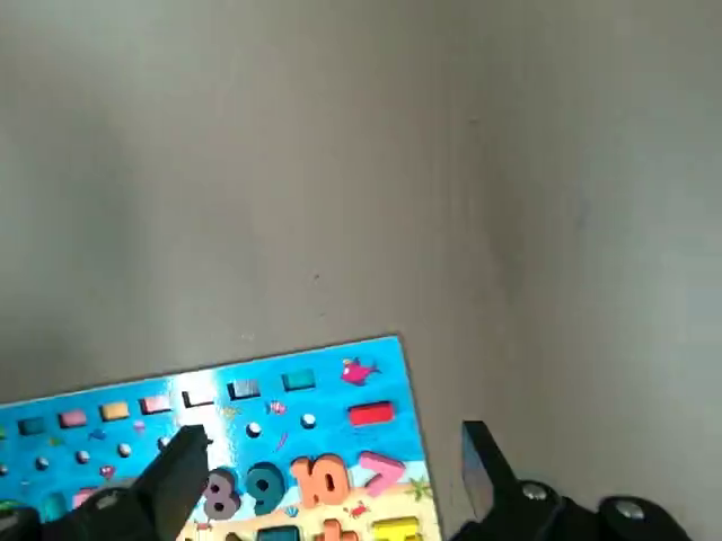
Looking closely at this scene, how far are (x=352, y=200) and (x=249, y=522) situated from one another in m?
0.268

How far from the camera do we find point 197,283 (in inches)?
13.27

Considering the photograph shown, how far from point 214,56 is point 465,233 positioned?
8.87 inches

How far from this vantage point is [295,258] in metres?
0.326

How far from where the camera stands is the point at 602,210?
0.299 m

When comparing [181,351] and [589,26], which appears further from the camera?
[181,351]

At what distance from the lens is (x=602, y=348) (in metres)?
0.306

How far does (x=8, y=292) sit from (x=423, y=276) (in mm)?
339

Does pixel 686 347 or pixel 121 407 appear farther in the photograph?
pixel 121 407

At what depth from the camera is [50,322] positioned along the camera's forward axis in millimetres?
355

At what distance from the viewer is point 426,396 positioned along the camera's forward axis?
0.324 meters

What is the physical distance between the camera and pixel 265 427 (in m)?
0.339

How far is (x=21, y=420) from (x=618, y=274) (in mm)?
482

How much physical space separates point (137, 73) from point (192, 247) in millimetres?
138

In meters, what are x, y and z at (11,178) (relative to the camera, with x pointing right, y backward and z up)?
(-0.282, -0.348, 0.076)

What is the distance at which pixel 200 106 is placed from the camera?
325mm

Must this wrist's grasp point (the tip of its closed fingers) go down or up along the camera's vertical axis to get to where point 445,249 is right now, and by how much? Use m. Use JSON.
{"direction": "up", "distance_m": 0.071}

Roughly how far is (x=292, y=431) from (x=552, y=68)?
32.2 centimetres

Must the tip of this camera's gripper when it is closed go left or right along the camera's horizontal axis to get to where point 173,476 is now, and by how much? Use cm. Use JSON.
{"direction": "left", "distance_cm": 4.1}

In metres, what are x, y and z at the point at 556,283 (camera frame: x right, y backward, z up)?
(0.137, -0.306, -0.008)

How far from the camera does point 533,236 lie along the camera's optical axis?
12.02 inches

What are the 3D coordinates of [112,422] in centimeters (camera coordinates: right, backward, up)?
(-20.3, -35.2, -12.2)

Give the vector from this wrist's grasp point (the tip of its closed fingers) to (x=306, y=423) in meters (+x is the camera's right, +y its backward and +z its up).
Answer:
(-0.035, -0.180, -0.061)

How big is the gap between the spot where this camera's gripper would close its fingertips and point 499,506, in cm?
7.4
